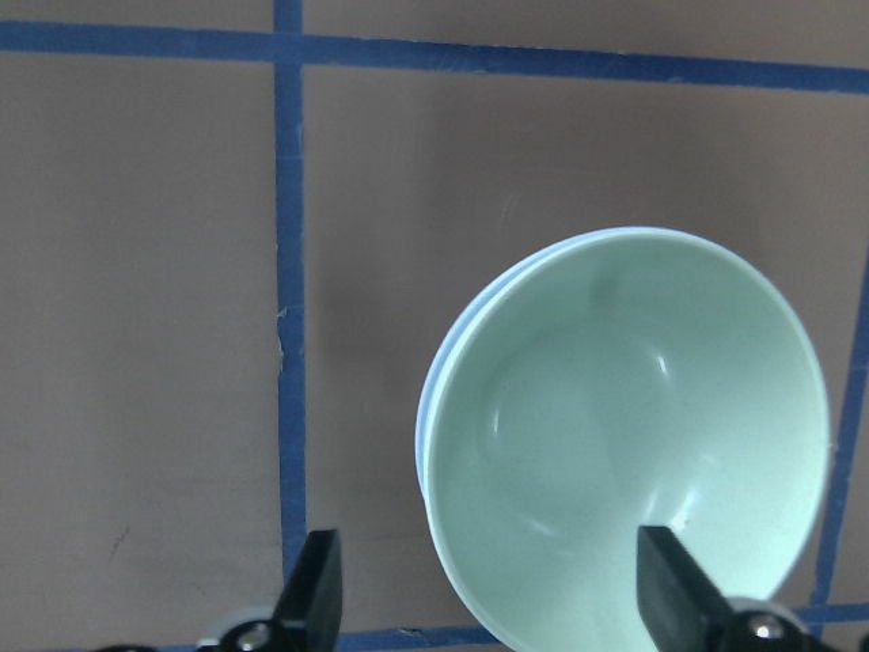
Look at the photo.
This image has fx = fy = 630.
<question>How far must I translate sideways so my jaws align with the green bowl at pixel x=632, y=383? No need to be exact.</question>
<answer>Right: 0.06 meters</answer>
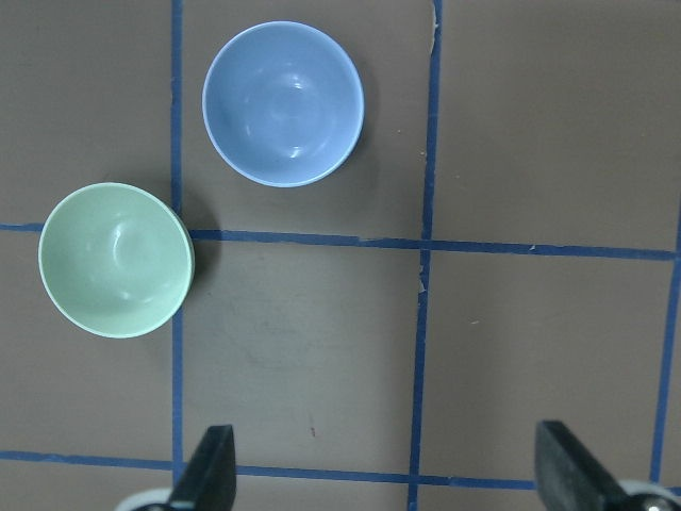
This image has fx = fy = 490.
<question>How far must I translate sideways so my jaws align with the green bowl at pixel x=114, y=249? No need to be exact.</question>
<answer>Left: 0.23 meters</answer>
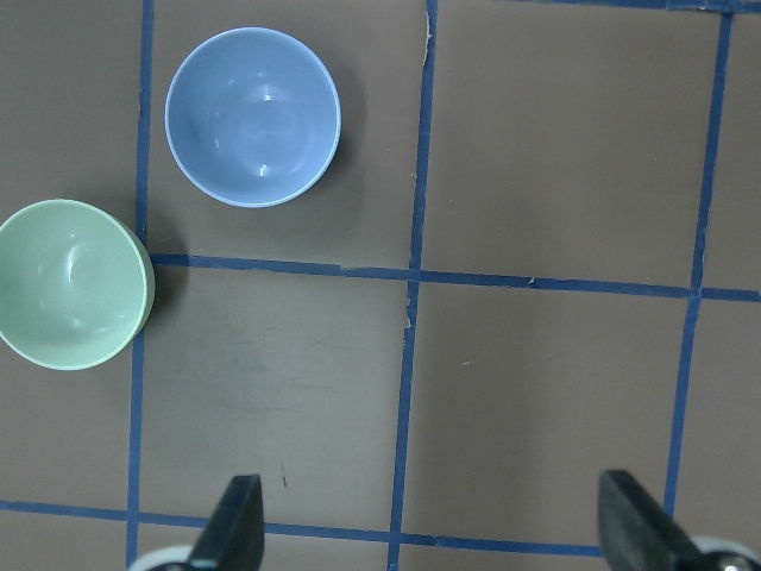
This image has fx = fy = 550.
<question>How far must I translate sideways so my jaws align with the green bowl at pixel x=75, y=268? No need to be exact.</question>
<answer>Left: 0.28 meters</answer>
